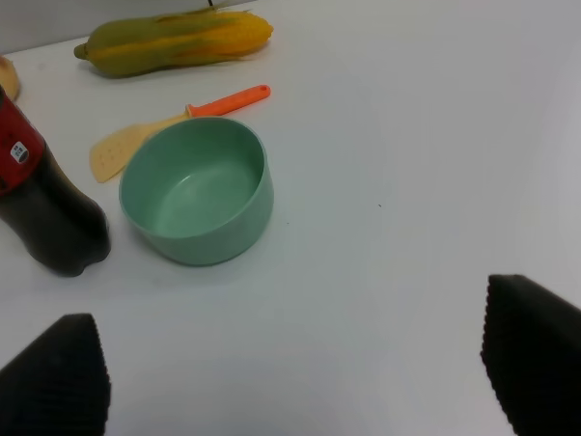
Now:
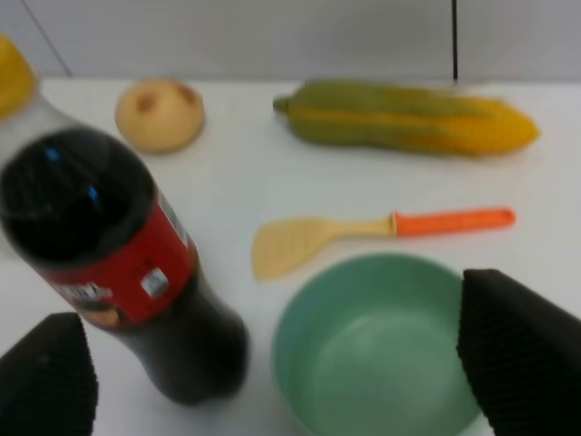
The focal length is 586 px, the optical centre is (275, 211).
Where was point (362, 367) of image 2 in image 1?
[189, 206]
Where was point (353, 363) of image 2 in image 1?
[183, 205]
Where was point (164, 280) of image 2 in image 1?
[25, 150]
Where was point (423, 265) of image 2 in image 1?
[210, 123]
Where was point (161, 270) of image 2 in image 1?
[21, 143]
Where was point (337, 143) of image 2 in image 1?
[134, 71]
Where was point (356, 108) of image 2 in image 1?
[140, 38]
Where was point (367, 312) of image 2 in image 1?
[184, 171]
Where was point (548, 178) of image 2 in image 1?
[286, 59]
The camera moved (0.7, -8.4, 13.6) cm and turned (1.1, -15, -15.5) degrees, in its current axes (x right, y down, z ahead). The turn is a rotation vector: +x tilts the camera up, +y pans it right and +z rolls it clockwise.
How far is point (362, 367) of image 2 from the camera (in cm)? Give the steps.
Match in image 1: (189, 206)
Lens distortion: small
Corrected for the turn = (189, 206) rotated by (-1.1, 15, 15.5) degrees = (344, 215)
Parallax in y = 215 - 367 = -152 px
Pixels from centre = 215 - 211 = 4 px
Depth = (focal length * move down - pixels from centre * move ahead) / parallax = (586 * (-8.4) - 4 * 13.6) / (-152) = (-4922.4 - 54.4) / (-152) = -4976.8 / (-152) = 32.7 cm
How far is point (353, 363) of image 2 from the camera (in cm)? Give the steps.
Match in image 1: (183, 205)
Lens distortion: small
Corrected for the turn = (183, 205) rotated by (-1.1, 15, 15.5) degrees = (339, 213)
Parallax in y = 213 - 363 = -150 px
Pixels from centre = 213 - 211 = 2 px
Depth = (focal length * move down - pixels from centre * move ahead) / parallax = (586 * (-8.4) - 2 * 13.6) / (-150) = (-4922.4 - 27.2) / (-150) = -4949.6 / (-150) = 33.0 cm
